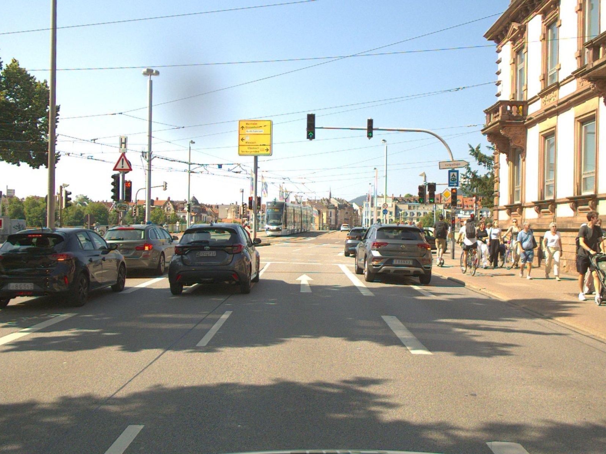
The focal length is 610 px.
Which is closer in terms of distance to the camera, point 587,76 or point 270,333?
point 270,333

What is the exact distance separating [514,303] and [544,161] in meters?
11.9

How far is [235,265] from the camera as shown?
1245 centimetres

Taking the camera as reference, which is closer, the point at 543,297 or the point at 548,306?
the point at 548,306

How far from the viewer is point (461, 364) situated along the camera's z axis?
22.3 feet

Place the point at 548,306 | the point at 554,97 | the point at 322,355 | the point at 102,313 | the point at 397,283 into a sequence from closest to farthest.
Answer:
1. the point at 322,355
2. the point at 102,313
3. the point at 548,306
4. the point at 397,283
5. the point at 554,97

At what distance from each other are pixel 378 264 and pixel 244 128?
2725 cm

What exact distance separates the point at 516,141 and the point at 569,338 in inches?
682

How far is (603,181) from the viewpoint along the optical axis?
18338 millimetres

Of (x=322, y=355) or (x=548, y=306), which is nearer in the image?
(x=322, y=355)

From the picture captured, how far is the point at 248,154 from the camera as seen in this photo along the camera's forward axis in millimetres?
41534

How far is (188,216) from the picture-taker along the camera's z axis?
7164cm

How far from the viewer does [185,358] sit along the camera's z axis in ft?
22.8

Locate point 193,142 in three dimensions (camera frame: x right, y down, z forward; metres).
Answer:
(-12.99, -9.54, 72.69)

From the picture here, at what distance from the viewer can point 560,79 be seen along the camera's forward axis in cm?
2159

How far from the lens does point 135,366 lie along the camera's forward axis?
662 centimetres

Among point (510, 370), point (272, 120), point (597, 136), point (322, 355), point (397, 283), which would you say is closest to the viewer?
point (510, 370)

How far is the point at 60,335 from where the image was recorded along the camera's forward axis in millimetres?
8627

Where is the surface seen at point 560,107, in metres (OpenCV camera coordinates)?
(8.98, -3.97, 21.24)

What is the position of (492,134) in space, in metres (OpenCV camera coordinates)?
(8.22, -3.84, 26.43)

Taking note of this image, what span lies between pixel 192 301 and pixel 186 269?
2.51ft

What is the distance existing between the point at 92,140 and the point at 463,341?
77.2 ft

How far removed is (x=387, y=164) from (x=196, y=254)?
59.3m
